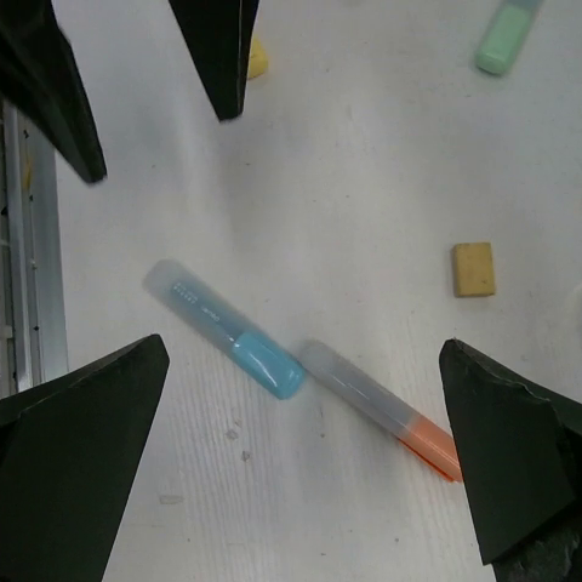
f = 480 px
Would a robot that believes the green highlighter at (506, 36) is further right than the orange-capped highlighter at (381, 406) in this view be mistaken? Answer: No
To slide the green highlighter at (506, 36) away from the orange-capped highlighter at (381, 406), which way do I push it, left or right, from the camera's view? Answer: Right
